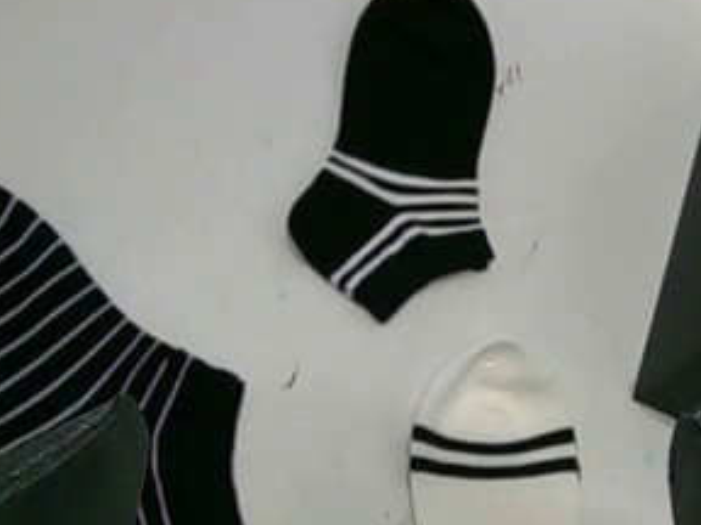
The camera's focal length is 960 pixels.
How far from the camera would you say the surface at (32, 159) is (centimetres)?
44.4 centimeters.
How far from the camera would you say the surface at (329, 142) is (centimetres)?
48.2 centimeters.
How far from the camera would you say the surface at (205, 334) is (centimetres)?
42.3 centimeters.
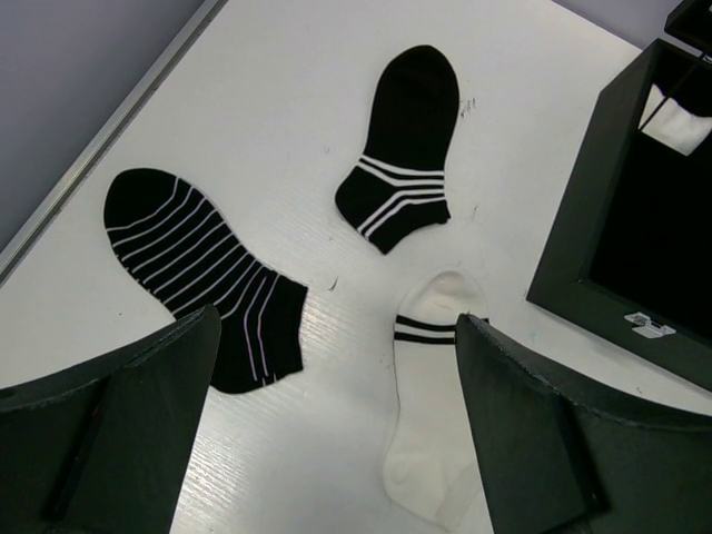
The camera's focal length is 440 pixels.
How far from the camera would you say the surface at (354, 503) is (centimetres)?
32.2 centimeters.
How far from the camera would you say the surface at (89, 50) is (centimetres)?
35.5 centimeters.
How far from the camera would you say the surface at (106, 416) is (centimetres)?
8.3 centimeters.
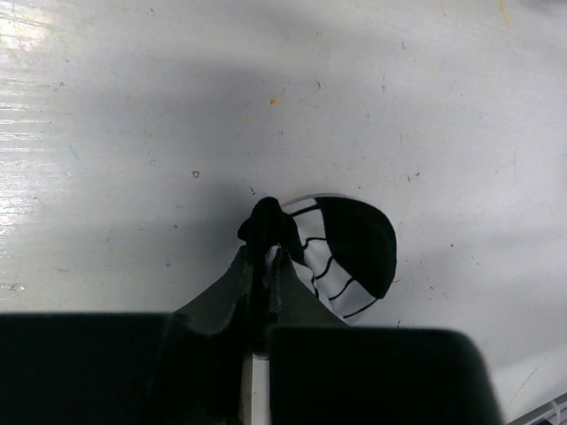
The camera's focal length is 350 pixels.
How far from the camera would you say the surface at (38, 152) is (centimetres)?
11.2 centimeters.
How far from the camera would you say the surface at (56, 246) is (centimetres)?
12.4 centimeters.
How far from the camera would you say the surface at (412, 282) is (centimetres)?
22.4 centimeters.
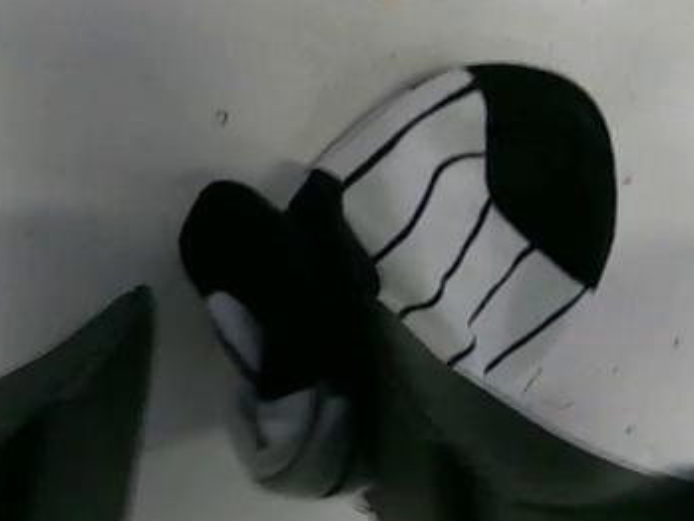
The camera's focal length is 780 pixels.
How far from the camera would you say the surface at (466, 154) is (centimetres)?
17.6 centimeters.
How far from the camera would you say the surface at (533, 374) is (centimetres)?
22.1 centimeters.
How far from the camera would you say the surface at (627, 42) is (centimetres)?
20.1 centimeters.
